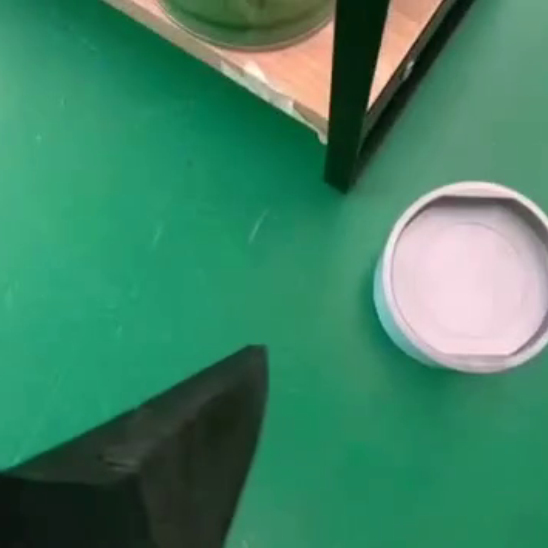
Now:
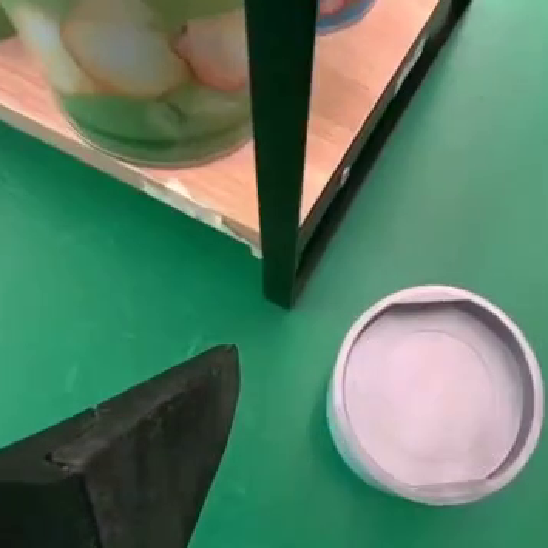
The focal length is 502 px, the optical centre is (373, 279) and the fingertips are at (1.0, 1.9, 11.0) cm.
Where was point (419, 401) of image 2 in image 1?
[457, 285]
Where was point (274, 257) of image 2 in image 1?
[338, 143]
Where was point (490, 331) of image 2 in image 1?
[529, 228]
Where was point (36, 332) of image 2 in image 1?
[122, 200]
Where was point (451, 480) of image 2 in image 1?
[480, 353]
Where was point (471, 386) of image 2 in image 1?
[504, 276]
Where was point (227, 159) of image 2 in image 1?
[301, 46]
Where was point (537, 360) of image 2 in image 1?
out of view
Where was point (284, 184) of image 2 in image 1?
[356, 74]
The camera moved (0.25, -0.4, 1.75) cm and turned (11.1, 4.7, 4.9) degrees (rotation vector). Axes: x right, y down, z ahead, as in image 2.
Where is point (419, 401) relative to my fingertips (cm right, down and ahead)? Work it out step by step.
In image 1: (457, 285)
Lens distortion: small
Corrected for the turn = (457, 285) rotated by (-11.1, -4.7, -4.9) degrees = (421, 377)
Shift in y = 377 − 401 = -24 px
Pixels from centre = 377 − 279 = 98 px
Depth = (focal length × move down − pixels from centre × move ahead) ÷ shift = (502 × (-0.4) − 98 × 1.75) ÷ (-24) = (-200.8 − 171.5) ÷ (-24) = -372.3 ÷ (-24) = 15.5 cm
Right of the camera = (x − centre x) × depth ÷ focal length = (419 − 373) × 15.5 ÷ 502 = 1.4 cm
Down from the camera = (y − centre y) × depth ÷ focal length = (401 − 279) × 15.5 ÷ 502 = 3.8 cm
From the fingertips = (right, down, depth) − fingertips = (1.4, 3.8, 15.5) − (1.0, 1.9, 11.0) = (0.4, 1.9, 4.5) cm
Between the fingers? no
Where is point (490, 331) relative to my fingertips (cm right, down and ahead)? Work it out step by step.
In image 1: (529, 228)
Lens distortion: small
Corrected for the turn = (529, 228) rotated by (-11.1, -4.7, -4.9) degrees = (484, 314)
Shift in y = 314 − 331 = -17 px
Pixels from centre = 314 − 279 = 35 px
Depth = (focal length × move down − pixels from centre × move ahead) ÷ shift = (502 × (-0.4) − 35 × 1.75) ÷ (-17) = (-200.8 − 61.25) ÷ (-17) = -262.05 ÷ (-17) = 15.4 cm
Right of the camera = (x − centre x) × depth ÷ focal length = (490 − 373) × 15.4 ÷ 502 = 3.6 cm
Down from the camera = (y − centre y) × depth ÷ focal length = (331 − 279) × 15.4 ÷ 502 = 1.6 cm
From the fingertips = (right, down, depth) − fingertips = (3.6, 1.6, 15.4) − (1.0, 1.9, 11.0) = (2.6, -0.3, 4.4) cm
Between the fingers? no
